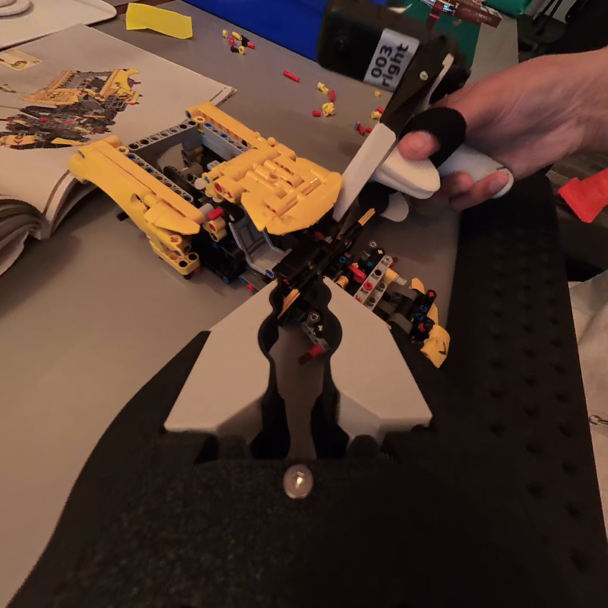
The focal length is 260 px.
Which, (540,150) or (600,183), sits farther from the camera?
(600,183)

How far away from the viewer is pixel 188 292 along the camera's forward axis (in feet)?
0.572

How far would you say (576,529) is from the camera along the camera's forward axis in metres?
0.132

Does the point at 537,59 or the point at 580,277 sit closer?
the point at 537,59

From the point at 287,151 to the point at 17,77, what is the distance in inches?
11.23

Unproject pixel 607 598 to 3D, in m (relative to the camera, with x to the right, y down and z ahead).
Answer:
(0.144, 0.139, 0.121)

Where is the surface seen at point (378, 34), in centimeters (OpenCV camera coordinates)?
(5.7, -20.6, 19.5)

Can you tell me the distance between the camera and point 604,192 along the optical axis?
1544 mm

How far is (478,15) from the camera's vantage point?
0.731m

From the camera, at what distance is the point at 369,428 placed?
0.215 feet

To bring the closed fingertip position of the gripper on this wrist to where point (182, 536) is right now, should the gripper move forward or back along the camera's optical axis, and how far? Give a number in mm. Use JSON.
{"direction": "back", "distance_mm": 110}

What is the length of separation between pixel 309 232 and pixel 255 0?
432 millimetres

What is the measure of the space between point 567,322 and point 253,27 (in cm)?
54.7

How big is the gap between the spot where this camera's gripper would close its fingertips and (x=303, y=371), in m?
0.059

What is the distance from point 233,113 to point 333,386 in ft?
1.066

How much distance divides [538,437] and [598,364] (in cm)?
11.2

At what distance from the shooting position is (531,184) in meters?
0.303

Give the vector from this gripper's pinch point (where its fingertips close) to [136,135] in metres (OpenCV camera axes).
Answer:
(-0.151, -0.138, 0.077)

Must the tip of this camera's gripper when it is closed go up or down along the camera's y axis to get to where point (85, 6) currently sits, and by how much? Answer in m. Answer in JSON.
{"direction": "up", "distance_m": 0.356}

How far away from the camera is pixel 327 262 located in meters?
0.157

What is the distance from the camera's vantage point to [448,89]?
0.668 feet

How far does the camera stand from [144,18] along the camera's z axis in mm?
335

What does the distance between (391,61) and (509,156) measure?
0.122 meters

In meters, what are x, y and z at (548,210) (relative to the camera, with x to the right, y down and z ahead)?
(0.268, -0.102, 0.279)

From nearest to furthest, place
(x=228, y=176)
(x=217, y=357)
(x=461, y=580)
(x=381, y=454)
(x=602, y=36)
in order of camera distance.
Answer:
1. (x=461, y=580)
2. (x=381, y=454)
3. (x=217, y=357)
4. (x=228, y=176)
5. (x=602, y=36)

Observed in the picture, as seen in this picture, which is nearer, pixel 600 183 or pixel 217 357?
pixel 217 357

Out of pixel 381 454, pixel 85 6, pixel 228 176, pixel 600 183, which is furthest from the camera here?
pixel 600 183
